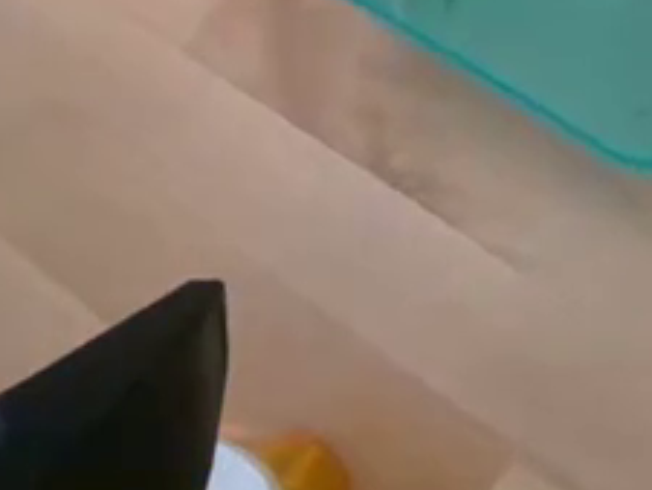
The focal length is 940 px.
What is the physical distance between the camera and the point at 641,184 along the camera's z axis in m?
0.287

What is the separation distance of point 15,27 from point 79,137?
0.056 m

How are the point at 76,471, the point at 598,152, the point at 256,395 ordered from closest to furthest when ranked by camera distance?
the point at 76,471 < the point at 598,152 < the point at 256,395

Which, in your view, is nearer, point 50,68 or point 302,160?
point 302,160

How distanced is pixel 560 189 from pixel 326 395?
10.1 centimetres

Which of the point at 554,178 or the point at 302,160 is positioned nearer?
the point at 554,178

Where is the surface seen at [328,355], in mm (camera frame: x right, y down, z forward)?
(2, 36, 316)

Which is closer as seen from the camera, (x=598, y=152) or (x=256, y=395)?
(x=598, y=152)

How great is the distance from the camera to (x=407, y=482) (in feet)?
0.994

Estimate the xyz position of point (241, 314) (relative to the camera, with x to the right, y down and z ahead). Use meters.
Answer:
(-0.028, 0.023, 0.328)

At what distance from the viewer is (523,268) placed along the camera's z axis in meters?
0.297

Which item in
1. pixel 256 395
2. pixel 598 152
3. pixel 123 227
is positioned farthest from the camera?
pixel 123 227

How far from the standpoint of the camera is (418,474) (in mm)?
302

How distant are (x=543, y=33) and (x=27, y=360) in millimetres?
216

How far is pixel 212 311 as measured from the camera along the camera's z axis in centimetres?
10.0

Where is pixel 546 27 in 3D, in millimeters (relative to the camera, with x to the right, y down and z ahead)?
(72, -71, 300)

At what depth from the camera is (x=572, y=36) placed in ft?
0.974

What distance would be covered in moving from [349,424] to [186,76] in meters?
0.137

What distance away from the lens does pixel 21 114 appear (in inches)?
14.44

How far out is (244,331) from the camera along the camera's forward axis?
0.327m

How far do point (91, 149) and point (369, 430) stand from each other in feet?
0.479

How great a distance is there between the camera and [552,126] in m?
0.299

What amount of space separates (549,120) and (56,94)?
187 millimetres
